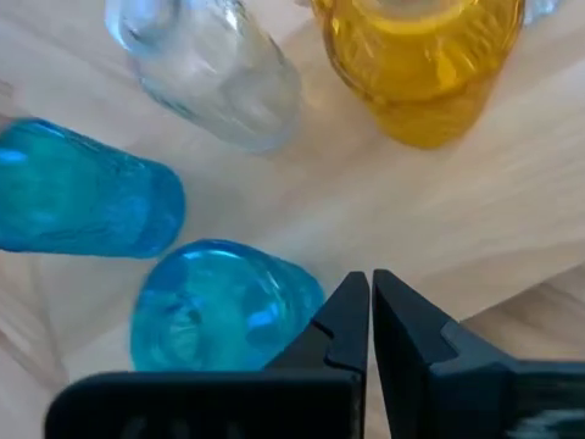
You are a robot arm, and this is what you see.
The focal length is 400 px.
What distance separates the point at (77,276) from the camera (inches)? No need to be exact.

11 inches

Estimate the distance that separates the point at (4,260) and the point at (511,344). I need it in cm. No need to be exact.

42 centimetres

